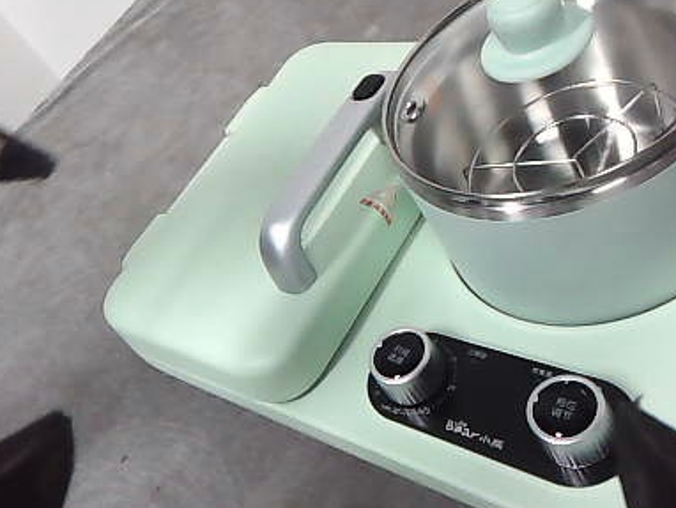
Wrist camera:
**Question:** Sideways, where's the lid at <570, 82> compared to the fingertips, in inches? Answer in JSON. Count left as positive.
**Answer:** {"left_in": -4.0}

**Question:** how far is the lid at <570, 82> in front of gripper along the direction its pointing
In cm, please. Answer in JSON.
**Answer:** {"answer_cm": 25.2}

